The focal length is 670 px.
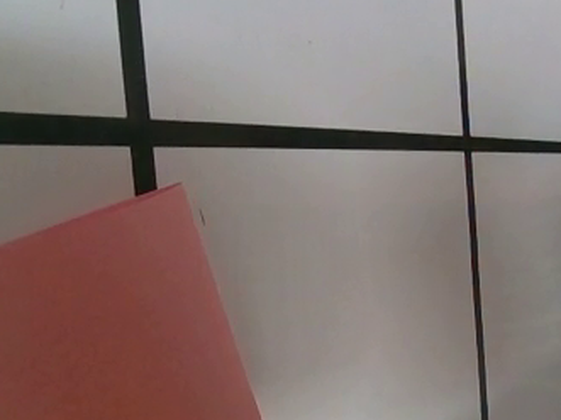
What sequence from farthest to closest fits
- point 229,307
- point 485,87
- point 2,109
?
1. point 485,87
2. point 229,307
3. point 2,109

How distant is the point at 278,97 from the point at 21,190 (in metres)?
0.050

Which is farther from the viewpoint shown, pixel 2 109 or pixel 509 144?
pixel 509 144

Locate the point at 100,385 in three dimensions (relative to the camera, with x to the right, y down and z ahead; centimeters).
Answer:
(-2.3, 2.3, 8.6)

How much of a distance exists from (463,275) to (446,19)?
0.063 m

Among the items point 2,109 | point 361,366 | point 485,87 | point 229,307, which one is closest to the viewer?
point 2,109

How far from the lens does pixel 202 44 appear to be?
0.354ft

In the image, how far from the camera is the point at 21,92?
8.6cm

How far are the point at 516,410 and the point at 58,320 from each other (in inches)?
5.78

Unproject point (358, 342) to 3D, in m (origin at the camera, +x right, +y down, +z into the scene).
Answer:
(0.016, 0.027, 0.133)

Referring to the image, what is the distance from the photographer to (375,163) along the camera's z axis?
14.0 cm

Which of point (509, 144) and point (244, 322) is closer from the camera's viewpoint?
point (244, 322)

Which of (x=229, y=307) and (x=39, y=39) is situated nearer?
(x=39, y=39)

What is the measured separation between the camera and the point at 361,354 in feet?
0.437

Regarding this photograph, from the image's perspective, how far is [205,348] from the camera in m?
0.100

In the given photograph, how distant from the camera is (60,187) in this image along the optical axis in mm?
89

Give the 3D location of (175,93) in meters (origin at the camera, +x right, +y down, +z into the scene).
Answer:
(-0.016, -0.017, 0.103)

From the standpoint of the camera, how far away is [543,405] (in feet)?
0.654

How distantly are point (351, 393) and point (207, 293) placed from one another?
1.77 inches

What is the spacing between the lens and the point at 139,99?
0.324 ft

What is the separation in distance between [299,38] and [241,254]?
4.2 cm

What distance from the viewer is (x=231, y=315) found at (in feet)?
0.356
